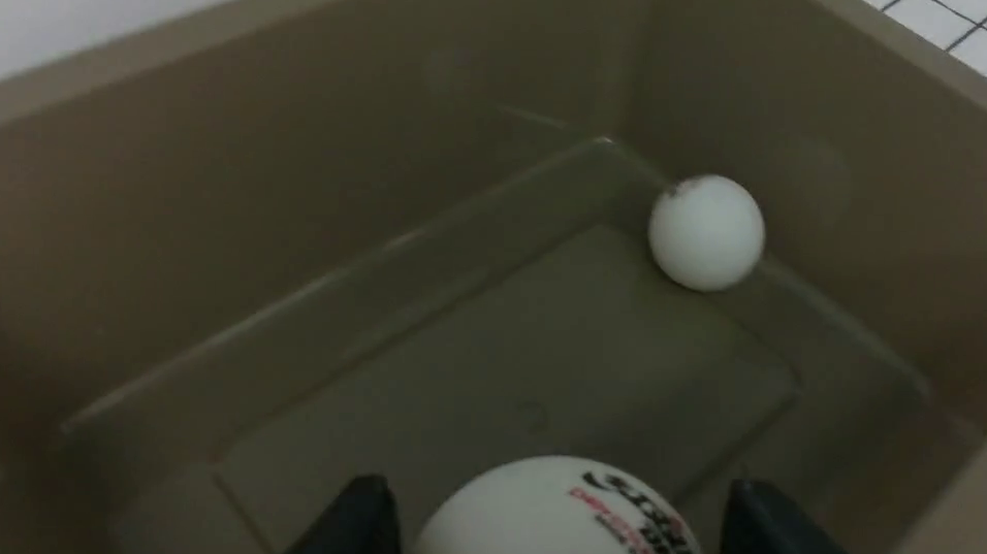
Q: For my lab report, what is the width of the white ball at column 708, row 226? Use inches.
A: 1.5 inches
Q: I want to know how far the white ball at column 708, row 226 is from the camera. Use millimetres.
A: 310 millimetres
